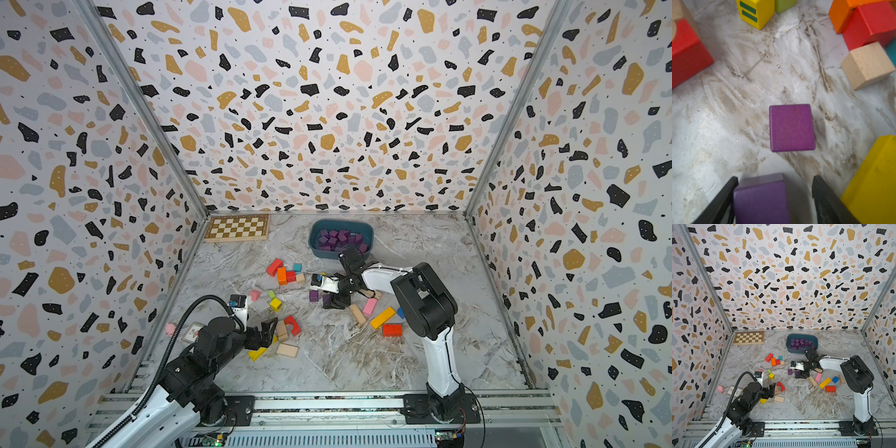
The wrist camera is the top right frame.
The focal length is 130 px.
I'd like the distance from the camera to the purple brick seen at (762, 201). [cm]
7.2 cm
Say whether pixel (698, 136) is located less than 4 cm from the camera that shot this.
nope
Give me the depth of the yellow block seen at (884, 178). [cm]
9.3 cm
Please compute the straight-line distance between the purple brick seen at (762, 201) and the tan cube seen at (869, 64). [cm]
12.7 cm
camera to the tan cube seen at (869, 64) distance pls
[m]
0.111 m
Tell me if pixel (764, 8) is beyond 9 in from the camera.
nope
